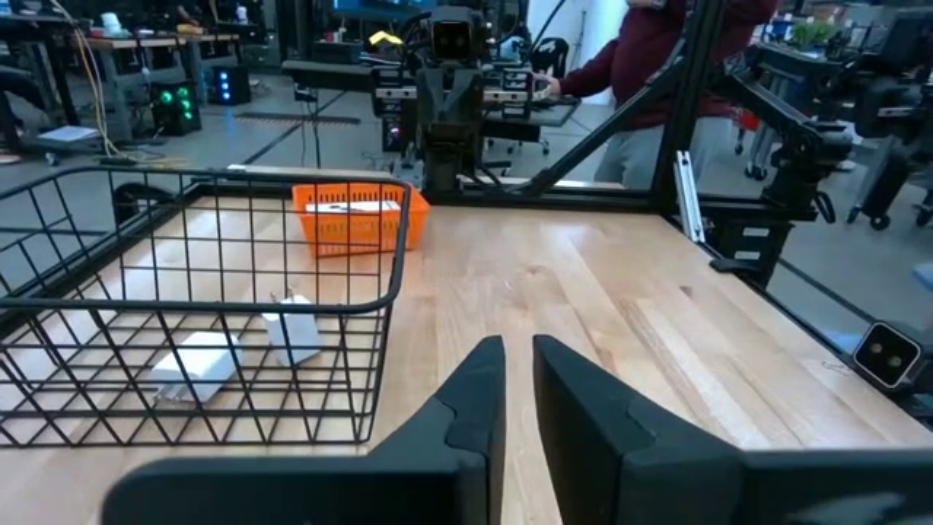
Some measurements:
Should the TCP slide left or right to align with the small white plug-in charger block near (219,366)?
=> left
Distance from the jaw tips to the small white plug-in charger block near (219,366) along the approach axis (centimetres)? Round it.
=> 20
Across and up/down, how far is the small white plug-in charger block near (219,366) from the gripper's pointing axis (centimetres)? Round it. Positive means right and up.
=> (-19, -13)
